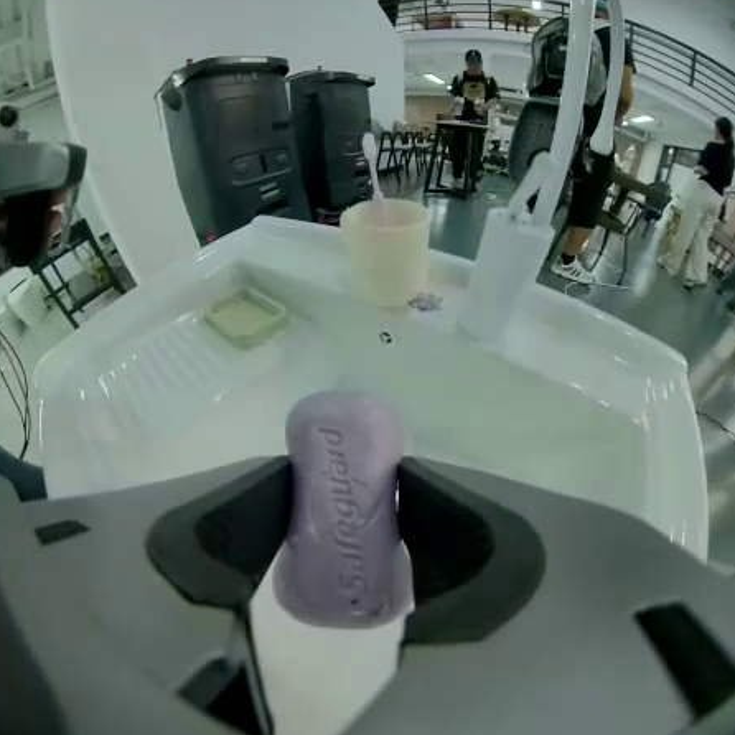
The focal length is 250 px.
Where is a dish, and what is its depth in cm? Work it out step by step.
Location: (246, 315)
Edges: (221, 334), (272, 300)
Span in the image = √((272 − 221)² + (334 − 300)²) = 61 px
Actual span ≈ 8.7 cm
Distance = focal length × actual span ÷ span in the image = 250 × 8.7 ÷ 61 = 35.7 cm
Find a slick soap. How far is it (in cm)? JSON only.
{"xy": [341, 485], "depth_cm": 8.1}
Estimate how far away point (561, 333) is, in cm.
21.4
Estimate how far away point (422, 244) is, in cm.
22.1
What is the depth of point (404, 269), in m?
0.232
